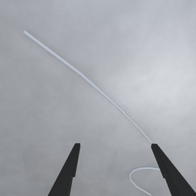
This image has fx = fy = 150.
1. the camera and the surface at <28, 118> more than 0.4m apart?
nope
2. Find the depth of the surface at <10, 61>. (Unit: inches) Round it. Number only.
6
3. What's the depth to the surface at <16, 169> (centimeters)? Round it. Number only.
25
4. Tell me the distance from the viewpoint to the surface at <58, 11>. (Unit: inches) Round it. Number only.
6
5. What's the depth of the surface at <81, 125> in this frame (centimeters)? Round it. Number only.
21
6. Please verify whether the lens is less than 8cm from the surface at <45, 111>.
nope
